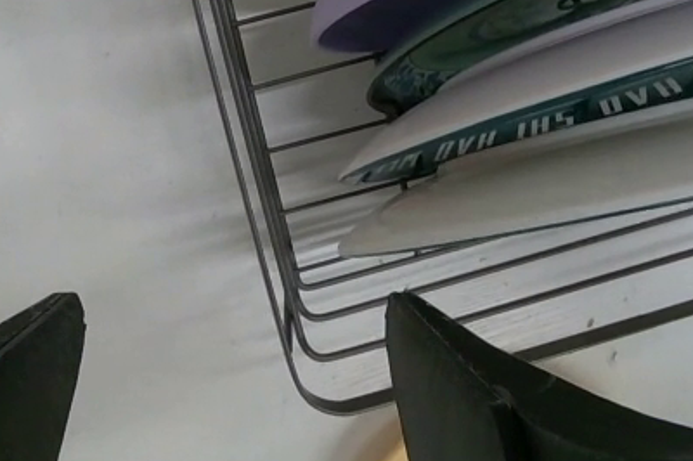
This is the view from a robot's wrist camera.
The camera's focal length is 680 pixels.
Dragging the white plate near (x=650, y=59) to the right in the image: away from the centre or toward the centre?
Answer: Away from the centre
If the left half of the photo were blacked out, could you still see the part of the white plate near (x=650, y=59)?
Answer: Yes
